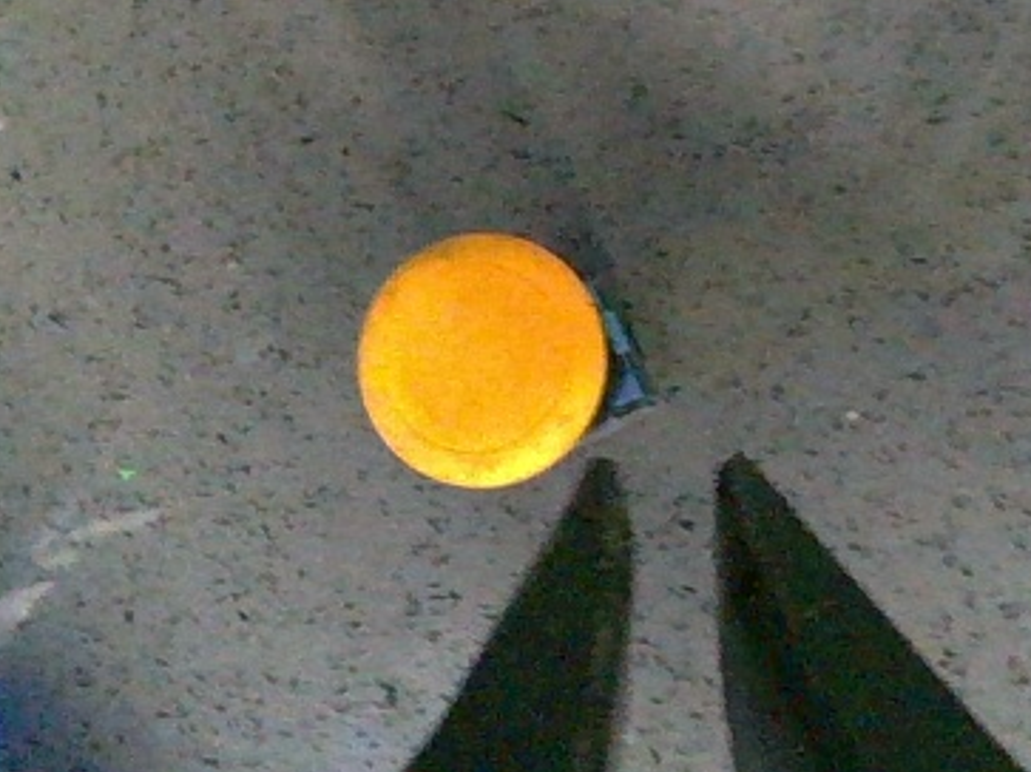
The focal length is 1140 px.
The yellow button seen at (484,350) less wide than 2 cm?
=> No.
